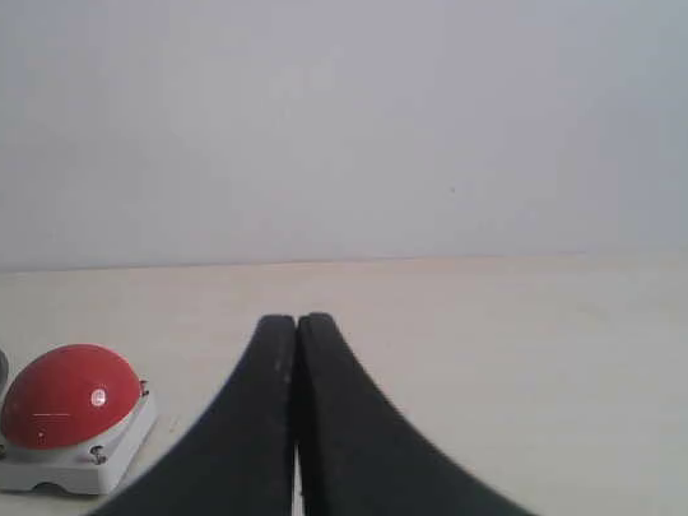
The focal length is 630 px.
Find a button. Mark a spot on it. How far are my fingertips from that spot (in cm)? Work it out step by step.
Where the fingertips would meet: pixel (297, 361), depth ≈ 12.0 cm
Button: pixel (71, 395), depth ≈ 40.2 cm
Forward = object depth - fingertip depth = 40.2 - 12.0 = 28.2 cm
Right of the fingertips ≈ -14.0 cm
Down from the fingertips ≈ 10.0 cm
Distance = √(forward² + right² + down²) = √(28.2² + (-14.0)² + 10.0²) = 33.0 cm
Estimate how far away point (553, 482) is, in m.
0.385
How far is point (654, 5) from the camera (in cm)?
60.0
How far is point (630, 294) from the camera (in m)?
0.593
